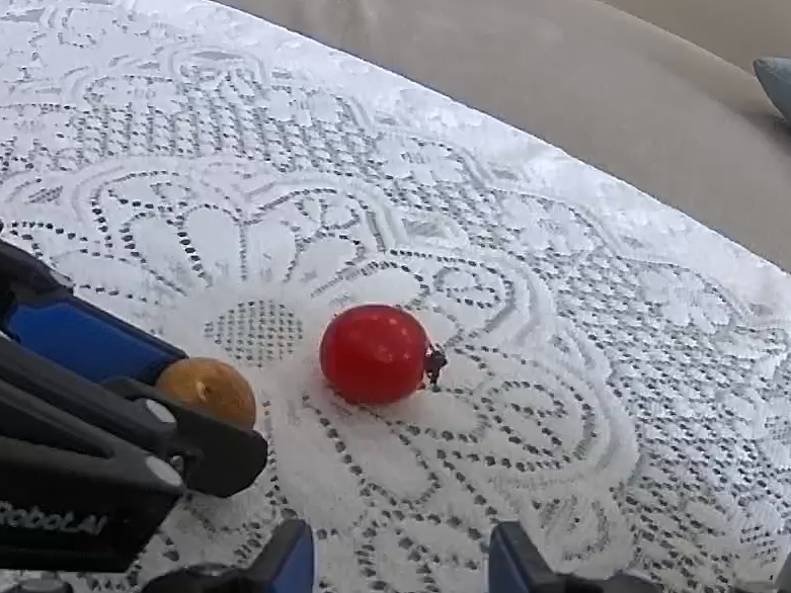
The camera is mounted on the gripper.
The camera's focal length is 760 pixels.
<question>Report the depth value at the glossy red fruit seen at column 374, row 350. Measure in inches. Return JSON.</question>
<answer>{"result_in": 8.7}</answer>
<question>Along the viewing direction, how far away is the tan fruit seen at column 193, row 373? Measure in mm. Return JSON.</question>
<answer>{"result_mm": 182}</answer>
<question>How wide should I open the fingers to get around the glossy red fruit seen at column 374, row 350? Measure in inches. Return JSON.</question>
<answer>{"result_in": 1.3}</answer>
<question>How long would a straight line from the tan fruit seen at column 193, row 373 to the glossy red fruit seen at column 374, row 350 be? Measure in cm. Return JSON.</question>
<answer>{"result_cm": 5.9}</answer>
